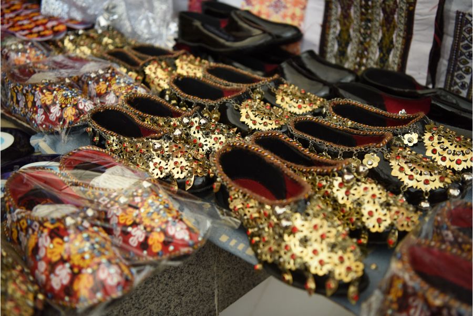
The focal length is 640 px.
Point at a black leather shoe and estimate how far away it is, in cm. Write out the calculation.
Position in the image: (381, 99)
Edges: (333, 88), (430, 108)
Size in the image = sqrt((430 - 333)^2 + (108 - 88)^2) = 99 px
Real size: about 14.8 cm
Depth = focal length * real size / size in the image = 640 * 14.8 / 99 = 95.7 cm
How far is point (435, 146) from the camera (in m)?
0.801
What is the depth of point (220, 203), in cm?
74.8
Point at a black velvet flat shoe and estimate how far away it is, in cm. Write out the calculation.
Position in the image: (382, 158)
Edges: (289, 120), (463, 193)
Size in the image = sqrt((463 - 289)^2 + (193 - 120)^2) = 189 px
Real size: about 22.3 cm
Depth = focal length * real size / size in the image = 640 * 22.3 / 189 = 75.5 cm
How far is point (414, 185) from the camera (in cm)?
73.8
